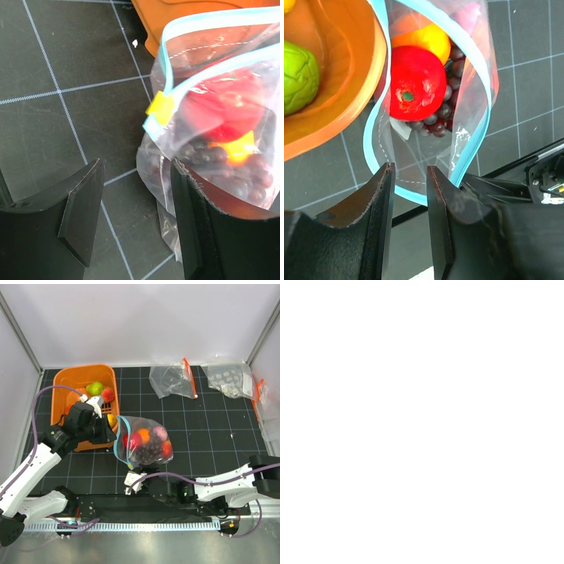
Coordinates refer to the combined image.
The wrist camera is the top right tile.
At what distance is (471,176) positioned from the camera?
11.28 inches

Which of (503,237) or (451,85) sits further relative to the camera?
(451,85)

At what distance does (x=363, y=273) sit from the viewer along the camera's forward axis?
0.220 ft

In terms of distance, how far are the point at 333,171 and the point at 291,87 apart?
146mm

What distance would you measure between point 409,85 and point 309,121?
93mm

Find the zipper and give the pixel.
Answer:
[487,106]

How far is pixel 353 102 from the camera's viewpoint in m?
0.152

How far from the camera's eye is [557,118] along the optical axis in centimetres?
53.2

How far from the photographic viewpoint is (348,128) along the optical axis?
1.052 feet

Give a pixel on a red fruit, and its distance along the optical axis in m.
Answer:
[416, 90], 0.233 m

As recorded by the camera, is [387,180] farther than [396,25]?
No

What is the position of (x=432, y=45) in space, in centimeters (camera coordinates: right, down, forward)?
(0.9, -10.4, 27.1)

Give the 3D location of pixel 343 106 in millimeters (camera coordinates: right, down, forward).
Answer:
(-52, -22, 158)

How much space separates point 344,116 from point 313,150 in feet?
0.591

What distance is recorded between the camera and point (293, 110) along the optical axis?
21.8cm

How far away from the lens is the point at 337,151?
1.047 feet

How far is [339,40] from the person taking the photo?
0.711 feet

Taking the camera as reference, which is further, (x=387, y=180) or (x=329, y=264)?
(x=387, y=180)

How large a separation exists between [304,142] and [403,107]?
0.377ft
